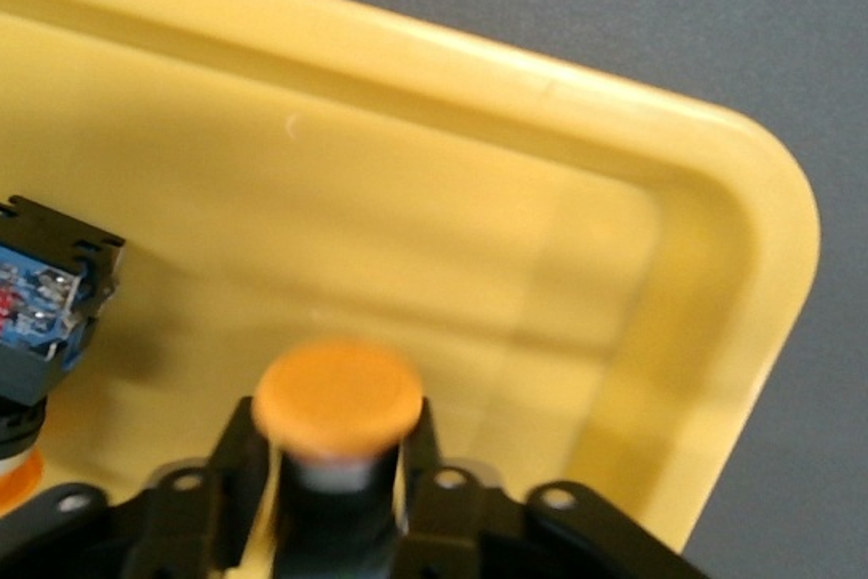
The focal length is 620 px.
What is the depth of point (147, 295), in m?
0.18
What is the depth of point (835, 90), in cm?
16.0
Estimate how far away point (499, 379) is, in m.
0.18
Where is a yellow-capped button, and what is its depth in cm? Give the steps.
Pixel: (336, 400)
Edge pixels: (253, 400), (422, 400)
Apparent size = 422 − 253 = 169 px
Physical size ≈ 3.7 cm
Distance = focal length × physical size / apparent size = 620 × 3.7 / 169 = 13.6 cm
